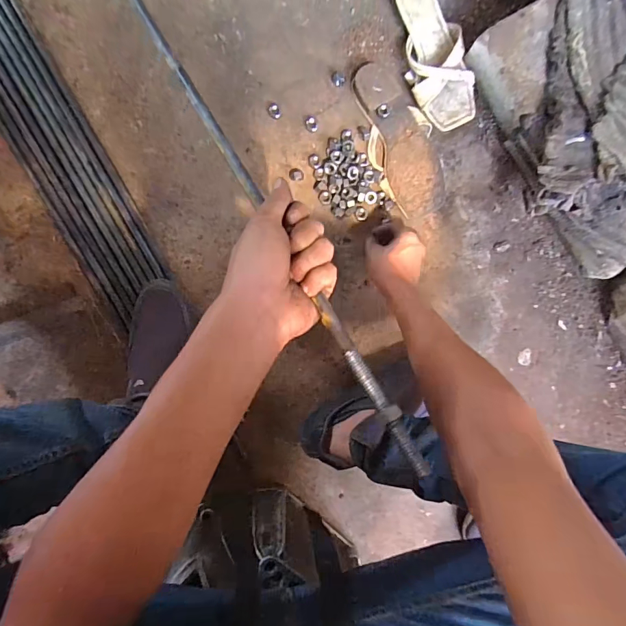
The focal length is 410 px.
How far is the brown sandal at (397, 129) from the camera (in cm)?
64.5
